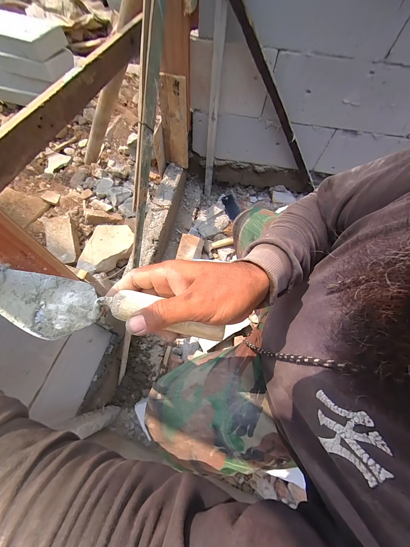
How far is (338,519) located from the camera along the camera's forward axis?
0.499 feet

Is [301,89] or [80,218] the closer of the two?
[301,89]

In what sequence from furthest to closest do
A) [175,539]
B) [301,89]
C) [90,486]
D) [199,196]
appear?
[199,196]
[301,89]
[90,486]
[175,539]

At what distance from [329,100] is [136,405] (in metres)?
1.282

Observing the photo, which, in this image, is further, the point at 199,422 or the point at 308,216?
the point at 199,422

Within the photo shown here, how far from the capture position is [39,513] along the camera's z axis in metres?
0.155

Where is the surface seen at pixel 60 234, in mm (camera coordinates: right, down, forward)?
(-622, -168, 885)

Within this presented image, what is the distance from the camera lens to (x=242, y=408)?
36.2 centimetres

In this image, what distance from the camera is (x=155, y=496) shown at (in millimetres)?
197

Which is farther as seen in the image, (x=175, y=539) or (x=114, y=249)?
(x=114, y=249)

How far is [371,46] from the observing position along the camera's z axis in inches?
25.34

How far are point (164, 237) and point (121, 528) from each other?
81.4cm

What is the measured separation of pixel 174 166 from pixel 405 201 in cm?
97.5

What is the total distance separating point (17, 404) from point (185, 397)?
0.238 meters

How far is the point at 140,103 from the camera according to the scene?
0.329m

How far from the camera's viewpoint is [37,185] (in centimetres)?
109.7

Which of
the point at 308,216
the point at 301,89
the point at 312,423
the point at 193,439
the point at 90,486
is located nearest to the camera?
the point at 90,486

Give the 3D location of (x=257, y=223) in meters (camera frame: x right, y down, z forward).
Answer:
(0.140, -0.135, 0.554)

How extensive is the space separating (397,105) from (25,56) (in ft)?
5.523

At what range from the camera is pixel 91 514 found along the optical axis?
16.6 cm

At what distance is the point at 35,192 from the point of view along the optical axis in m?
1.088

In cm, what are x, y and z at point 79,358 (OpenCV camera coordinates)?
(-33.1, 22.5, 54.4)

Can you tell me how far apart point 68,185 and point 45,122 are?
0.867 m
